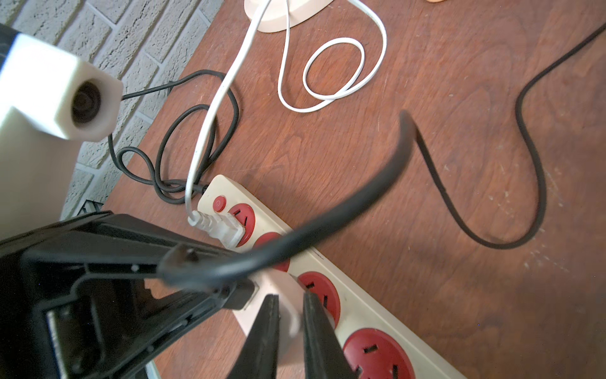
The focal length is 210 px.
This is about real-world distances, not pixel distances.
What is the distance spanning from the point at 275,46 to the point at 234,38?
0.364ft

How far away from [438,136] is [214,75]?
13.07 inches

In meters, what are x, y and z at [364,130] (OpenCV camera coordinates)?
(0.063, -0.046, 0.188)

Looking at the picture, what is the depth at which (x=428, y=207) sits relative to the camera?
0.477 feet

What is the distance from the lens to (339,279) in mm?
128

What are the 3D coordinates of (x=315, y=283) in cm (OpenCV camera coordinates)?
(1.4, 5.7, 13.3)

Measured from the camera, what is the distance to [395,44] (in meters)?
0.202

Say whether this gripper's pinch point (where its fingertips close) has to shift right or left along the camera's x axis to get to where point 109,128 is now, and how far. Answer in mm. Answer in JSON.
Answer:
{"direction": "left", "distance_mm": 96}

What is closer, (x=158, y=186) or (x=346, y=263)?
(x=346, y=263)

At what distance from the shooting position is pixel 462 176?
0.142 meters

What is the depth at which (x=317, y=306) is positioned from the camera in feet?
0.263

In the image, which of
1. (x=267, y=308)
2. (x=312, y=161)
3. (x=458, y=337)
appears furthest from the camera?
(x=312, y=161)

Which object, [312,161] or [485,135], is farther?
[312,161]

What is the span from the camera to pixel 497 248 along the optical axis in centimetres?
12.2

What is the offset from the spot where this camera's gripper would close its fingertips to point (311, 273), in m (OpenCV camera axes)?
(0.011, 0.002, 0.042)

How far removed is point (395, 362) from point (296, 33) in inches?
12.90

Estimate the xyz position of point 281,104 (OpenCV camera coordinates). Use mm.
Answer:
(-14, -91, 251)

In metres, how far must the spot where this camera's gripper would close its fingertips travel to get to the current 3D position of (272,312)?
0.017

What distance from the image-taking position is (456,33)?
177mm

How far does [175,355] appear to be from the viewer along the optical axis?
0.205m

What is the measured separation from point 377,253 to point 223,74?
0.317 m

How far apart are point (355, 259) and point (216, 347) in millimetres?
143

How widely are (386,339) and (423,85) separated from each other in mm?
176

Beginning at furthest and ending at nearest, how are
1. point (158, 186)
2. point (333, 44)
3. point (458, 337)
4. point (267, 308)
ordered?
point (158, 186) > point (333, 44) > point (458, 337) > point (267, 308)

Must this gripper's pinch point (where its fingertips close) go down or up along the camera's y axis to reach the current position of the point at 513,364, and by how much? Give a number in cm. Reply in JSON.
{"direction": "down", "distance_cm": 3.2}

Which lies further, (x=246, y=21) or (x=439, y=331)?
(x=246, y=21)

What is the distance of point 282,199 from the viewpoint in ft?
0.673
